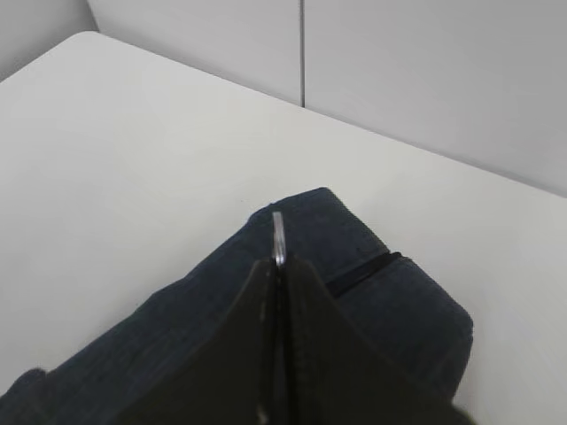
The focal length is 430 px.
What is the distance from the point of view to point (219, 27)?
1.706 ft

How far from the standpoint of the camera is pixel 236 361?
7.2cm

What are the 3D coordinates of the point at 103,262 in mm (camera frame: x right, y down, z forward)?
(-175, 63, 419)

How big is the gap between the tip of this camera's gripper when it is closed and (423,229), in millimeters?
319

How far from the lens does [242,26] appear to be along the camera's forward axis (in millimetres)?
497

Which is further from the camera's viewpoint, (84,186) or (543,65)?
(84,186)

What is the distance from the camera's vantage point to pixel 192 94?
22.54 inches

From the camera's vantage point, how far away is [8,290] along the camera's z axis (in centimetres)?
41.2

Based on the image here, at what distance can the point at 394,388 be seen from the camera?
0.065 m

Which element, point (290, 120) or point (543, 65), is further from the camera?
point (290, 120)

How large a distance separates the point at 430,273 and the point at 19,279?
15.07 inches

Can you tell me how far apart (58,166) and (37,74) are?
212mm

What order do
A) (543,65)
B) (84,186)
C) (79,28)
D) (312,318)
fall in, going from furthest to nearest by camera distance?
(79,28) → (84,186) → (543,65) → (312,318)

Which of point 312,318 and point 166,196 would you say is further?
point 166,196

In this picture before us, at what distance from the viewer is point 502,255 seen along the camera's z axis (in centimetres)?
38.6

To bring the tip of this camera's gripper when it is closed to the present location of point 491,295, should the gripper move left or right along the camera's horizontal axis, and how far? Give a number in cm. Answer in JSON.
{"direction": "right", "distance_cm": 17.2}

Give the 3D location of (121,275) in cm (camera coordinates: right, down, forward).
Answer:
(-15.3, 7.4, 40.8)

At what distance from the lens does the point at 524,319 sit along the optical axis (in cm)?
34.9

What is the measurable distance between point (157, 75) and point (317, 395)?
0.605 m

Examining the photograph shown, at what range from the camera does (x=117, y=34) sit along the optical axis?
65.5cm

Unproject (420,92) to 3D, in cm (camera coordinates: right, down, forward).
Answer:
(13.4, -10.3, 43.3)

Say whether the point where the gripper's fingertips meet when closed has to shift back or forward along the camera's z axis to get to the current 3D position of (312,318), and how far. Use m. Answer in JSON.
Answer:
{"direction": "back", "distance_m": 0.035}

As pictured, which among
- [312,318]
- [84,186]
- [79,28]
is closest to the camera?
[312,318]

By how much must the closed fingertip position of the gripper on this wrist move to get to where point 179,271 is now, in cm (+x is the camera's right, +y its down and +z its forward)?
(-9.7, 4.4, 28.3)

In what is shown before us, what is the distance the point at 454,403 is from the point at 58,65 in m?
0.660

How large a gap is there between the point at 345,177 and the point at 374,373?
1.308 ft

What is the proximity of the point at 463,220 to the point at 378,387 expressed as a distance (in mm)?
382
